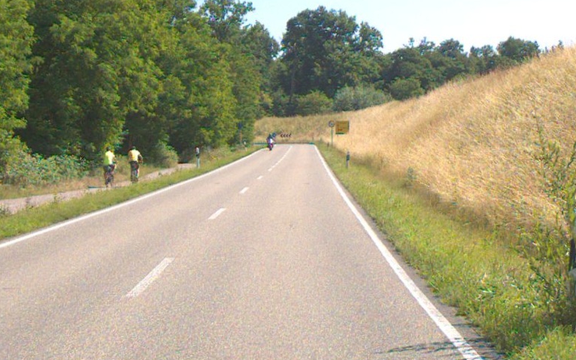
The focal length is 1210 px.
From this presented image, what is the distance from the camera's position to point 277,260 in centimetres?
1597

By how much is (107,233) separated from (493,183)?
722 cm

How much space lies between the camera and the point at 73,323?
10.4 meters

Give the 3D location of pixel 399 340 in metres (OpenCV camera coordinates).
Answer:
(0.87, 1.19, 9.43)

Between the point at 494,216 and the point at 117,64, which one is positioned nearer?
the point at 494,216

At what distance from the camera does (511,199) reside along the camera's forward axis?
1899cm

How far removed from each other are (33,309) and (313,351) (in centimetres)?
333

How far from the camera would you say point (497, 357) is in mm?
8813

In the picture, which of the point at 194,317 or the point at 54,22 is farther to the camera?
the point at 54,22

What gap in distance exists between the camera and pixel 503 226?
18807 millimetres

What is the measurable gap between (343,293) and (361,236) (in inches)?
290

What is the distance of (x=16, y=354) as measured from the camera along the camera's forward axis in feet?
28.9

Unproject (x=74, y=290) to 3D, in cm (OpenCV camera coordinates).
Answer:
(-221, 108, 1255)

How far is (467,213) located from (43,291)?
12426mm

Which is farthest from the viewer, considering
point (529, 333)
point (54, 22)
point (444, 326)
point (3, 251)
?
point (54, 22)

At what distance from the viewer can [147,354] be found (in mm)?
8788

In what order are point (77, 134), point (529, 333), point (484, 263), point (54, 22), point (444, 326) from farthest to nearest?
point (77, 134) → point (54, 22) → point (484, 263) → point (444, 326) → point (529, 333)

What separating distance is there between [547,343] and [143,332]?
10.9 feet

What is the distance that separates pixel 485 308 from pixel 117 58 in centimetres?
4477

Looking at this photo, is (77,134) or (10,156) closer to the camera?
(10,156)

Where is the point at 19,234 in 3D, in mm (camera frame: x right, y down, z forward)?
(-4465, 859, 20164)

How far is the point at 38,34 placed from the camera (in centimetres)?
5009

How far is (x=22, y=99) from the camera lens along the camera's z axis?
4686 cm
